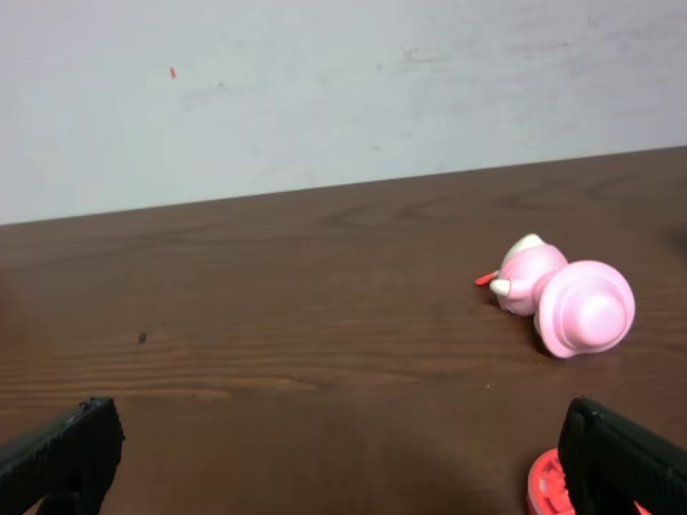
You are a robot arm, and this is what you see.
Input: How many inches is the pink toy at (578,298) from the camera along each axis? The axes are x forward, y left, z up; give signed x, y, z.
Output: [11.5, -6.1, -1.0]
